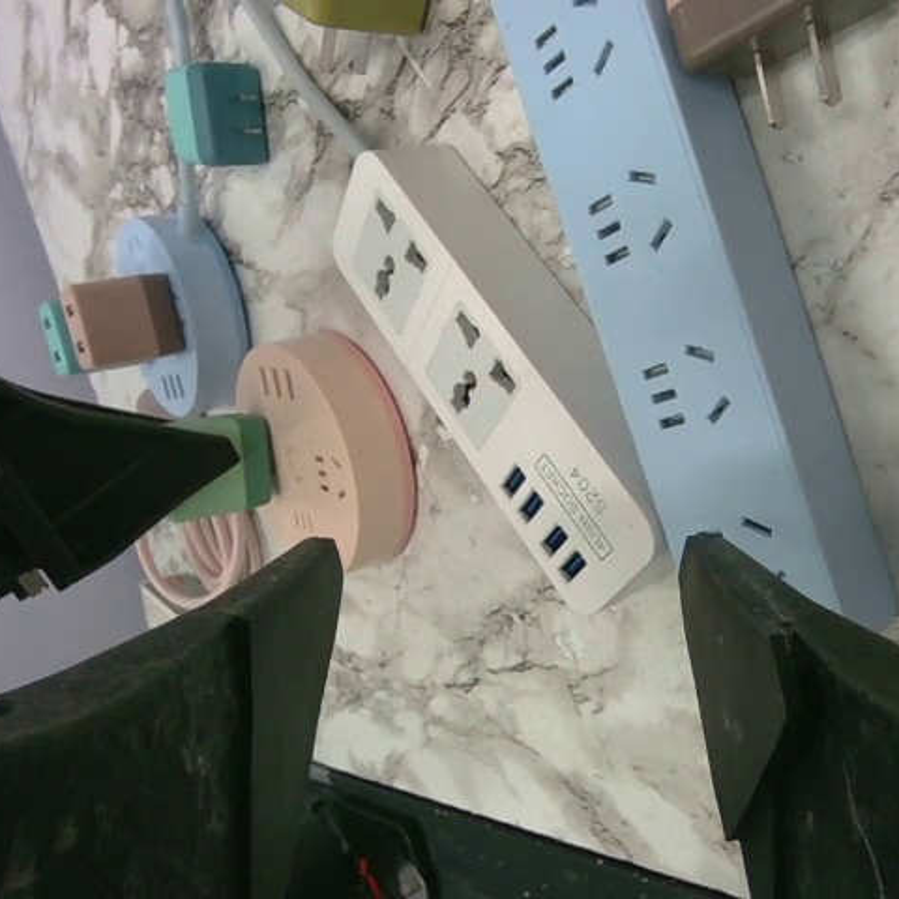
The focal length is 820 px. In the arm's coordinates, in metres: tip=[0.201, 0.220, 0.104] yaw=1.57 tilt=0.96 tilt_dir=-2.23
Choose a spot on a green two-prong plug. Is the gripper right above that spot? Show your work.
Green two-prong plug: at (242, 487)
Going straight down, the gripper lands at: (723, 470)
Offset right in the picture ≈ -0.233 m
Offset up in the picture ≈ -0.068 m
Picture right, in the arm's axes = (cos(yaw), sin(yaw)) = (cos(1.57), sin(1.57)) = (0.001, 1.000)
Picture up, in the arm's axes = (-sin(yaw), cos(yaw)) = (-1.000, 0.001)
Move = offset right × picture right + offset up × picture up = -0.233 × (0.001, 1.000) + (-0.068) × (-1.000, 0.001) = (0.068, -0.233) m
Target = tip + move = (0.201, 0.220) + (0.068, -0.233) = (0.269, -0.013) m
Distance to move = √(0.068² + (-0.233)²) = 0.243 m
Lined up (within 0.02 m)? 0.243 ≥ 0.02, so no
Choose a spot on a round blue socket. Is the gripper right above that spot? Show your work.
Round blue socket: at (154, 251)
Going straight down, the gripper lands at: (723, 470)
Offset right in the picture ≈ -0.344 m
Offset up in the picture ≈ 0.025 m
Picture right, in the arm's axes = (cos(yaw), sin(yaw)) = (cos(1.57), sin(1.57)) = (0.001, 1.000)
Picture up, in the arm's axes = (-sin(yaw), cos(yaw)) = (-1.000, 0.001)
Move = offset right × picture right + offset up × picture up = -0.344 × (0.001, 1.000) + 0.025 × (-1.000, 0.001) = (-0.025, -0.344) m
Target = tip + move = (0.201, 0.220) + (-0.025, -0.344) = (0.176, -0.124) m
Distance to move = √((-0.025)² + (-0.344)²) = 0.345 m
Lined up (within 0.02 m)? 0.345 ≥ 0.02, so no
